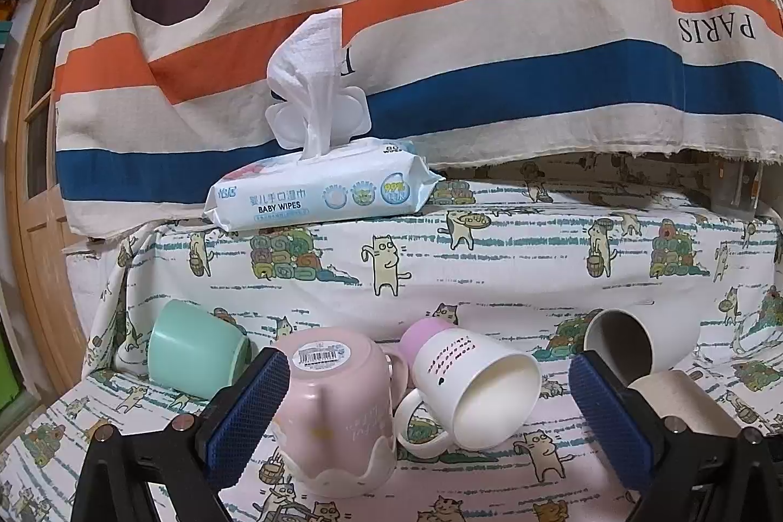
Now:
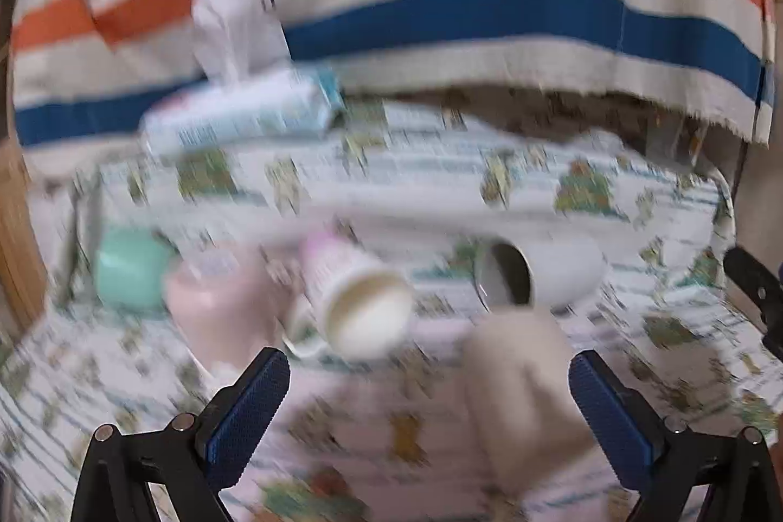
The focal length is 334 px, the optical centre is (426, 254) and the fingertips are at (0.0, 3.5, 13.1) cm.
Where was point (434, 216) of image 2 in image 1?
[540, 292]
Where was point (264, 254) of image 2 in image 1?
[374, 341]
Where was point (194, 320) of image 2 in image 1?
[294, 418]
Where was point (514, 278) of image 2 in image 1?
[617, 350]
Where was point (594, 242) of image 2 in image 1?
[687, 300]
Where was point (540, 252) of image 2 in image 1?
[650, 317]
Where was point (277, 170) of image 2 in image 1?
[372, 246]
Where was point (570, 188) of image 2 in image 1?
[661, 251]
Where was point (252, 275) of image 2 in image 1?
[374, 364]
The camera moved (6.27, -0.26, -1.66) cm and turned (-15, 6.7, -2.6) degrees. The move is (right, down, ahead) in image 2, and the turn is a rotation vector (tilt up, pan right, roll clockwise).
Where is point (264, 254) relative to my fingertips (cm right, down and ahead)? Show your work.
In image 1: (374, 341)
Lens distortion: too large to triangulate
Depth ≈ 31.4 cm
Right of the camera ≈ -16.6 cm
Down from the camera ≈ 0.0 cm
From the fingertips = (right, down, depth) − fingertips = (-16.6, 0.0, 31.4) − (0.0, 3.5, 13.1) = (-16.6, -3.5, 18.3) cm
Between the fingers? no
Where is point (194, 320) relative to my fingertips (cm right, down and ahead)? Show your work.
In image 1: (294, 418)
Lens distortion: too large to triangulate
Depth ≈ 17.5 cm
Right of the camera ≈ -15.0 cm
Down from the camera ≈ 4.3 cm
From the fingertips = (right, down, depth) − fingertips = (-15.0, 4.3, 17.5) − (0.0, 3.5, 13.1) = (-15.0, 0.8, 4.4) cm
Between the fingers? no
